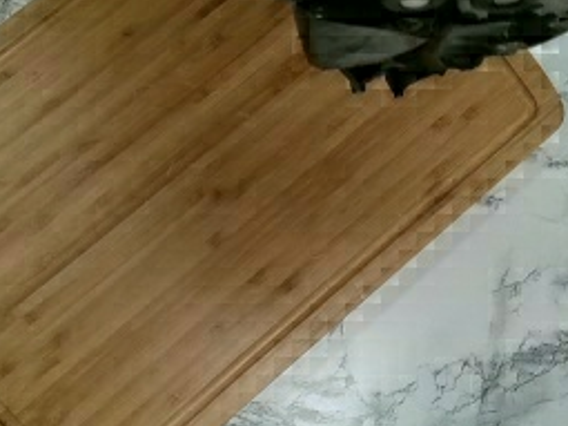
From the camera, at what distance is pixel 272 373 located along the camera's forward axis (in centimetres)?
41.8

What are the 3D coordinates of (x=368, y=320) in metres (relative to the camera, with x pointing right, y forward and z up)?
(0.053, 0.433, -0.067)

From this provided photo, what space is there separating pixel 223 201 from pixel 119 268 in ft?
0.26

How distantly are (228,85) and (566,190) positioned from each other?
22.9cm

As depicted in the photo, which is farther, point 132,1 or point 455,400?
point 132,1

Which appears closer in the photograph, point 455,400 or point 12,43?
point 455,400

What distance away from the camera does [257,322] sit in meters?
0.42

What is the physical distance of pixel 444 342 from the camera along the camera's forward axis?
43.0cm

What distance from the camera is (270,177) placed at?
43.7 cm

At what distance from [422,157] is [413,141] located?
0.01 metres

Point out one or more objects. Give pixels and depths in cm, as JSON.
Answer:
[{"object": "bamboo cutting board", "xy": [165, 224], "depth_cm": 43.2}]

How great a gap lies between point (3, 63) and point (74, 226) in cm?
12.4

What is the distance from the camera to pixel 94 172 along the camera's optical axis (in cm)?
43.9

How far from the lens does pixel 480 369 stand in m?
0.43

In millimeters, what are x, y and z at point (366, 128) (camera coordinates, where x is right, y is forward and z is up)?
(53, 443, 54)

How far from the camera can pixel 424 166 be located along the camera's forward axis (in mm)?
438

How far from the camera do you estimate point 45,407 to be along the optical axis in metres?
0.41
